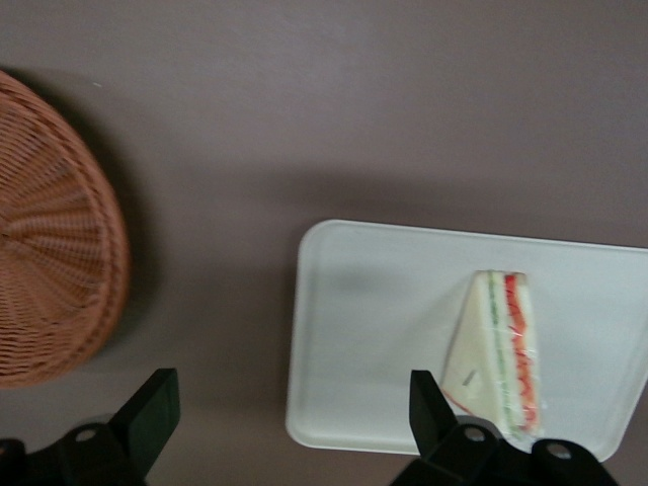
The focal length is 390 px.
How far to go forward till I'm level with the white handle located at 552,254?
I'd need a view that shows the white handle, and this one doesn't.
Is the tray located at 375,334 to the gripper's left or to its right?
The tray located at 375,334? right.
Give a pixel on the basket, and its distance along the optical axis in inches.
52,284, 14.6 inches
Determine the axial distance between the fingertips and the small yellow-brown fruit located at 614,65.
I can't answer that: there isn't a small yellow-brown fruit in the photo.
Give the pixel coordinates of a sandwich.
496,350
